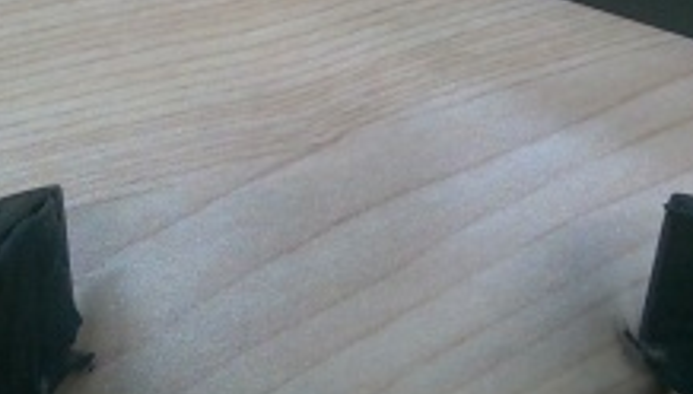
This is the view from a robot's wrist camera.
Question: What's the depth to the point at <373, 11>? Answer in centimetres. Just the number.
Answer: 12.8

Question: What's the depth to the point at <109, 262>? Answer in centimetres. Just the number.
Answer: 10.2

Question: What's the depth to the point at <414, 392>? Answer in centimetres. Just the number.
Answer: 9.7

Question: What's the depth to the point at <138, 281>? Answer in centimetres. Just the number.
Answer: 10.1

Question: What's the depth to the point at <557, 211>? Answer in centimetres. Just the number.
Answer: 11.2

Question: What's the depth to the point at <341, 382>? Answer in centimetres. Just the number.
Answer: 9.6

